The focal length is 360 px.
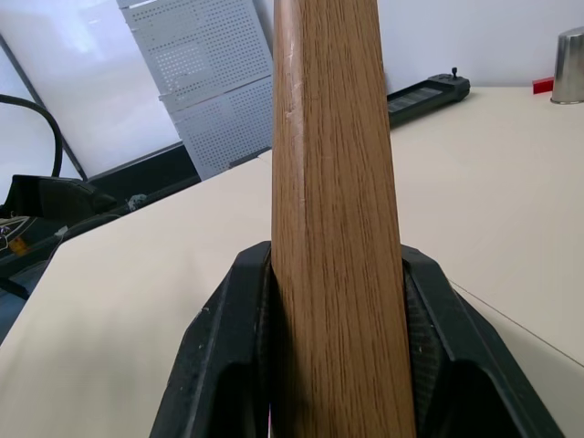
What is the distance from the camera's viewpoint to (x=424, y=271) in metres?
0.07

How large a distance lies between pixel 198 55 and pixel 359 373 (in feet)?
3.90

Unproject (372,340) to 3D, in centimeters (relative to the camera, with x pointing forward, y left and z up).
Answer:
(6.3, -1.5, -2.1)

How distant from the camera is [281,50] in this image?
0.08 metres

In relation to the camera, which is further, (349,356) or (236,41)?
(236,41)

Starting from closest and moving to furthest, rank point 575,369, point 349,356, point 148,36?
1. point 349,356
2. point 575,369
3. point 148,36

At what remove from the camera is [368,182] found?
7.1 centimetres

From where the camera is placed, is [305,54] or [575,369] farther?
[575,369]

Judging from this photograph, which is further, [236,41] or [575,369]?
[236,41]

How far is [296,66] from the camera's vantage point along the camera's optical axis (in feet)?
0.25

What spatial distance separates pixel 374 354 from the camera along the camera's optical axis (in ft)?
0.20

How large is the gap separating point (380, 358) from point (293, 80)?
0.188ft

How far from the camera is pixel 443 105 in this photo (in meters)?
0.59

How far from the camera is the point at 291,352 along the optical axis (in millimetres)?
64

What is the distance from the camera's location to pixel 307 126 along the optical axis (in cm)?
7.2

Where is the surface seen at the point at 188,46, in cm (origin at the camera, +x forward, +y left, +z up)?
(107.5, 29.6, 52.1)

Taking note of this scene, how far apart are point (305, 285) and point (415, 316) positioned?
0.02m

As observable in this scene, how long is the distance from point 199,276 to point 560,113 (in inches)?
18.04

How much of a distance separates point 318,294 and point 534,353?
0.18 metres

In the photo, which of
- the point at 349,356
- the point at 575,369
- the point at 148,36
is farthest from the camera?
the point at 148,36

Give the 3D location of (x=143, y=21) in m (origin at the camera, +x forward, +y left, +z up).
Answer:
(1.020, 0.410, 0.567)

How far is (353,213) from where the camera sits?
0.224 ft

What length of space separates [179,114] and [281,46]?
1.15m
